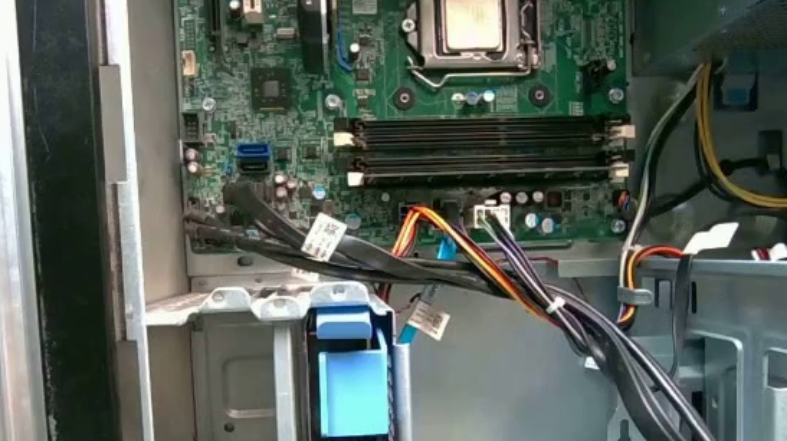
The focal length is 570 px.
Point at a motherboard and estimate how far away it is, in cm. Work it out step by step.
Pixel: (370, 76)
Opposite edges: (182, 91), (625, 91)
Apparent size = 625 - 182 = 443 px
Actual size: about 24.1 cm
Distance = focal length * actual size / apparent size = 570 * 24.1 / 443 = 31.0 cm
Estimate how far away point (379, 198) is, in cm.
30.8
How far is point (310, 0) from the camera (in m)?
0.234
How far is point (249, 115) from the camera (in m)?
0.303
